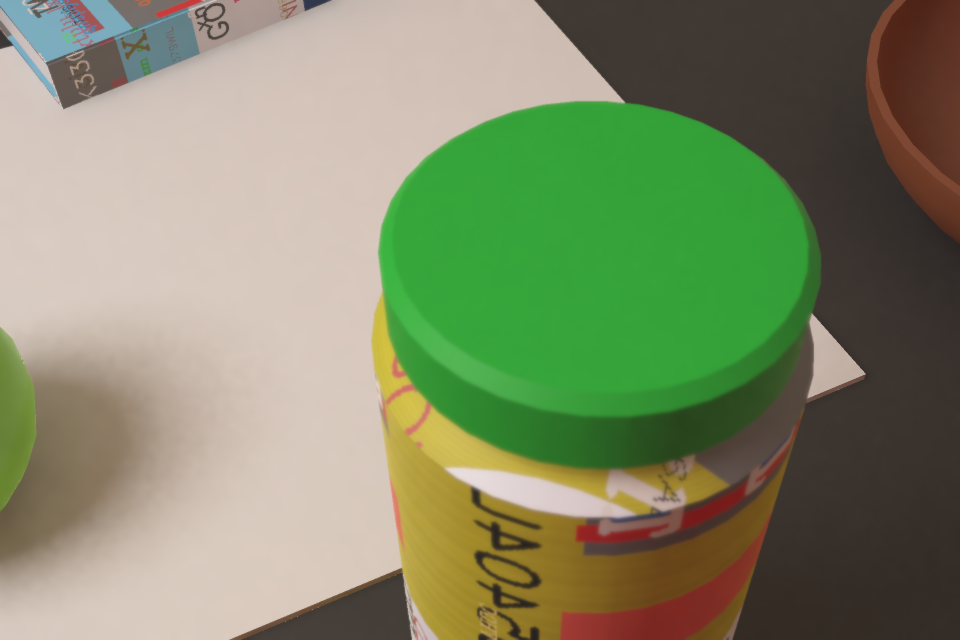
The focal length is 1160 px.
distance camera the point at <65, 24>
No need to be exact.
42cm.

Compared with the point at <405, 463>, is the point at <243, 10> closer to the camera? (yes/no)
No.

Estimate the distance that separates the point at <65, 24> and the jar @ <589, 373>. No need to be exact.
34cm.

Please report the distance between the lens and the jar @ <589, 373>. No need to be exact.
14cm.

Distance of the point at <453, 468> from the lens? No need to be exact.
15cm.

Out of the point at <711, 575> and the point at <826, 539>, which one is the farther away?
The point at <826, 539>.

